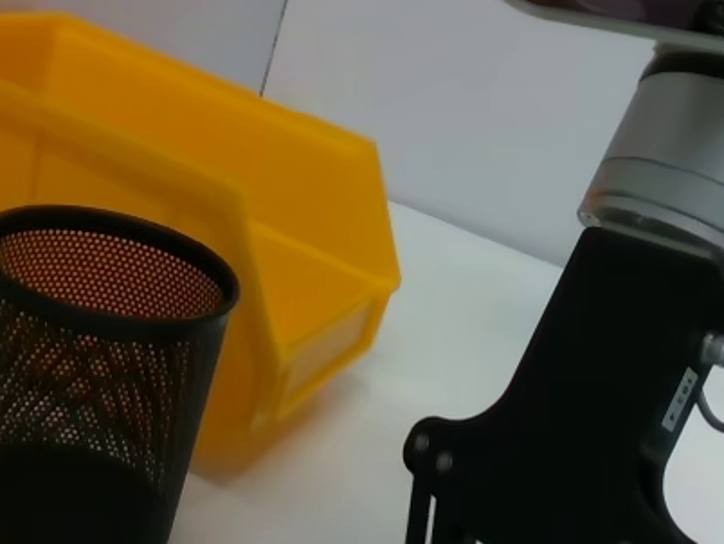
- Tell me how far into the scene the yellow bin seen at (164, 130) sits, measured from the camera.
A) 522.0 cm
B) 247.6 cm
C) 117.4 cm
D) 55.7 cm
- D
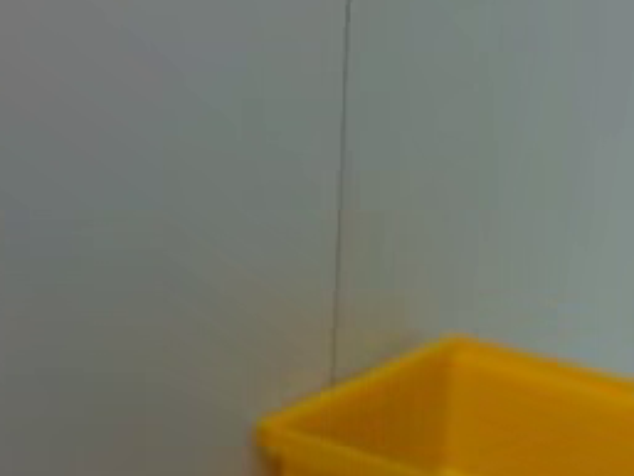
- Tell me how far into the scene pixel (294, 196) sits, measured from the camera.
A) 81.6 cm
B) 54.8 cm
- B
